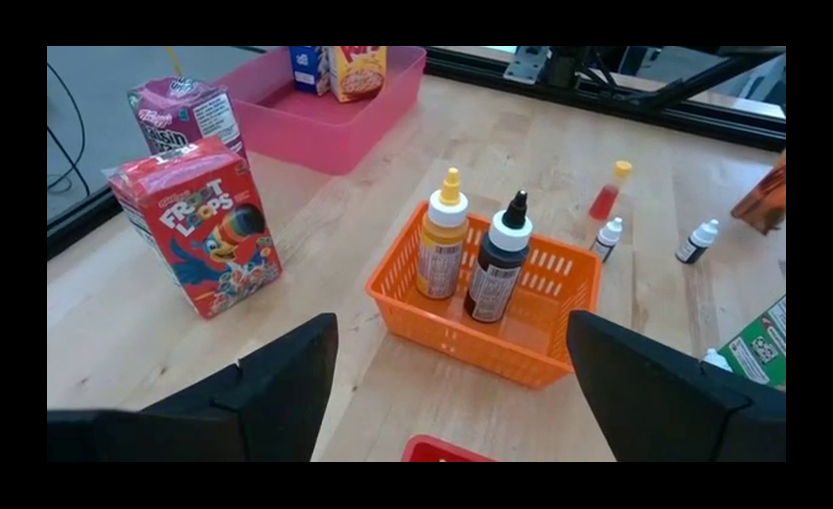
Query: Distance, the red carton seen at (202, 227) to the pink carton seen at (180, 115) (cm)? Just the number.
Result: 10.6
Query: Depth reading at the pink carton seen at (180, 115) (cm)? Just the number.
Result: 30.9
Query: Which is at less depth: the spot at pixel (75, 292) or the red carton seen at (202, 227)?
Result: red carton seen at (202, 227)
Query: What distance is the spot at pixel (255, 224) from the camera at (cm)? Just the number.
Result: 29.9
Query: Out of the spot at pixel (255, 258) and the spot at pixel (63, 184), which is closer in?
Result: spot at pixel (255, 258)
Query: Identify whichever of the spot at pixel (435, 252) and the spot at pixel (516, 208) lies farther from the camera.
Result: spot at pixel (435, 252)
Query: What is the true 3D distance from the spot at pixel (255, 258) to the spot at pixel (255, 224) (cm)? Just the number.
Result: 3.1
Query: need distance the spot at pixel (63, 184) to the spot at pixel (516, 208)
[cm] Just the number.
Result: 218.1
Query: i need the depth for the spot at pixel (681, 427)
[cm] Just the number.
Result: 6.7
